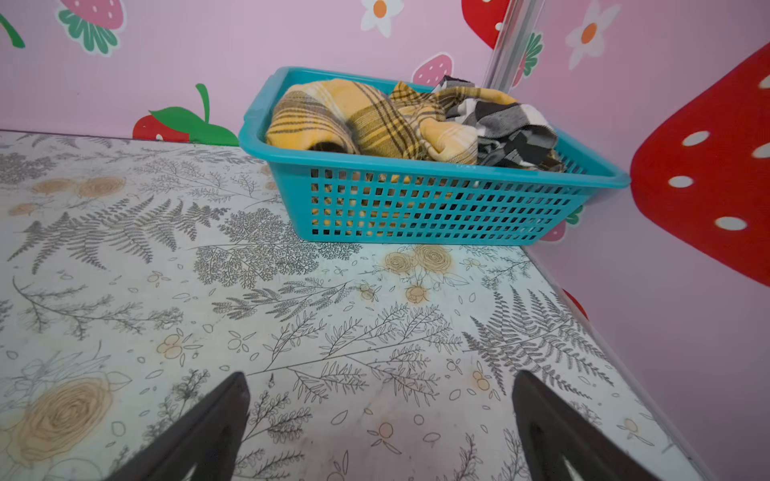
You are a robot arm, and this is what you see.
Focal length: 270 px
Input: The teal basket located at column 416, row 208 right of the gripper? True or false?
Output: True
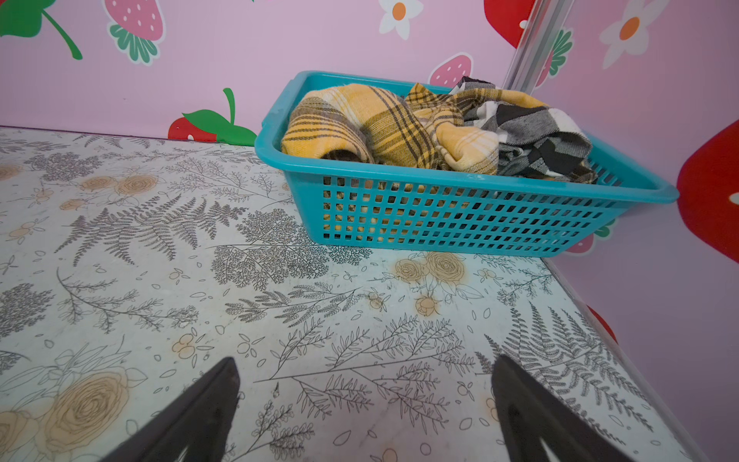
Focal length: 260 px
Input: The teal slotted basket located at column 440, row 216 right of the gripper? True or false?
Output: True
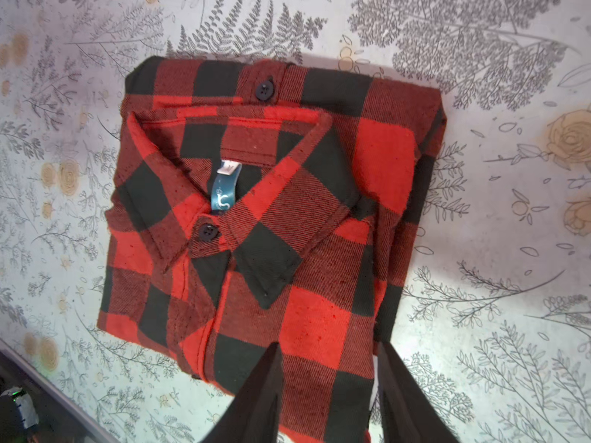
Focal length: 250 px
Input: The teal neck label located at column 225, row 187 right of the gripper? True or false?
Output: False
